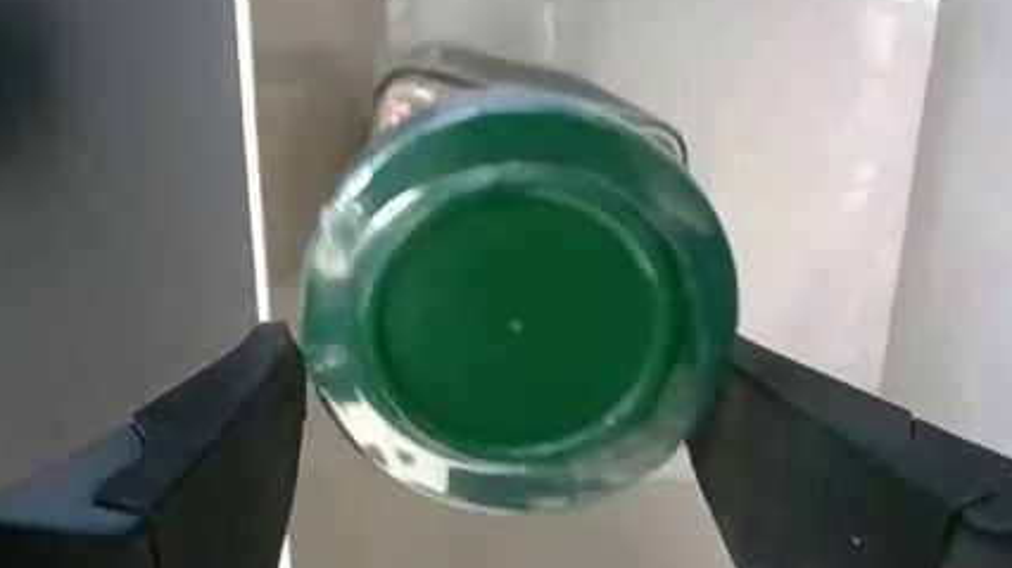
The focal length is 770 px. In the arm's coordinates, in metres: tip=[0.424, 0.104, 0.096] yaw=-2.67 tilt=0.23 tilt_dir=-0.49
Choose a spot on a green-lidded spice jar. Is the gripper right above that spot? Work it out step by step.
Green-lidded spice jar: pixel (519, 317)
Going straight down, the gripper lands at: (489, 362)
Offset right in the picture ≈ 0.005 m
Offset up in the picture ≈ 0.013 m
Picture right, in the arm's axes = (cos(yaw), sin(yaw)) = (cos(-2.67), sin(-2.67)) = (-0.891, -0.454)
Picture up, in the arm's axes = (-sin(yaw), cos(yaw)) = (0.454, -0.891)
Move = offset right × picture right + offset up × picture up = 0.005 × (-0.891, -0.454) + 0.013 × (0.454, -0.891) = (0.001, -0.014) m
Goal = tip + move = (0.424, 0.104) + (0.001, -0.014) = (0.425, 0.090) m
Length of the move = √(0.001² + (-0.014)²) = 0.014 m
Lined up (within 0.02 m)? 0.014 < 0.02, so yes
